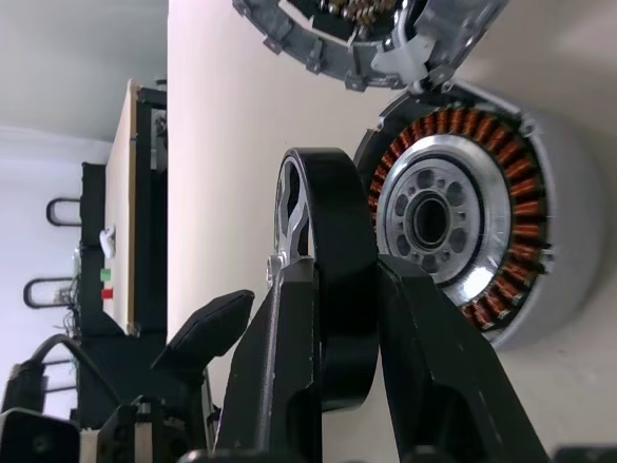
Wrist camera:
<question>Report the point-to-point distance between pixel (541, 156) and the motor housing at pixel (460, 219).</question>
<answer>3.3 centimetres.</answer>
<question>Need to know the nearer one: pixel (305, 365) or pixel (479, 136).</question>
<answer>Pixel (305, 365).</answer>
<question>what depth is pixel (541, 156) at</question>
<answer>10.5 centimetres.</answer>
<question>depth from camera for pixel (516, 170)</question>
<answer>11.7 centimetres.</answer>
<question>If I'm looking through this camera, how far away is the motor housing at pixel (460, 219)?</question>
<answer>13.2 centimetres.</answer>
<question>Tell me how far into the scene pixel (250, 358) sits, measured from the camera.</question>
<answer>6.7 centimetres.</answer>
